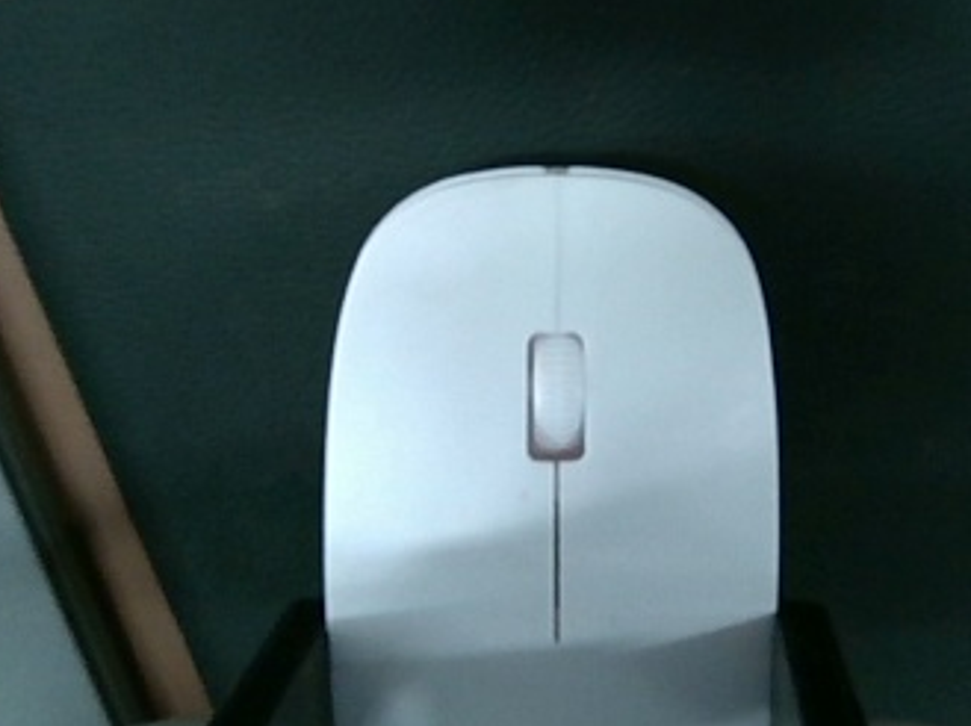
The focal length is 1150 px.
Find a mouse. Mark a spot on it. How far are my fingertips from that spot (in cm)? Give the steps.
Where the fingertips would meet: pixel (554, 657), depth ≈ 16.4 cm
Mouse: pixel (553, 461), depth ≈ 14.0 cm
Ahead = object depth - fingertip depth = 14.0 - 16.4 = -2.4 cm
Right of the fingertips ≈ 0.1 cm
Down from the fingertips ≈ -3.3 cm
Straight-line distance = sqrt(ahead^2 + right^2 + down^2) = sqrt((-2.4)^2 + 0.1^2 + (-3.3)^2) = 4.1 cm
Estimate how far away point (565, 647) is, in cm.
14.1
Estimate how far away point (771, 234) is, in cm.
16.7
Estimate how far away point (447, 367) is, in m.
0.14
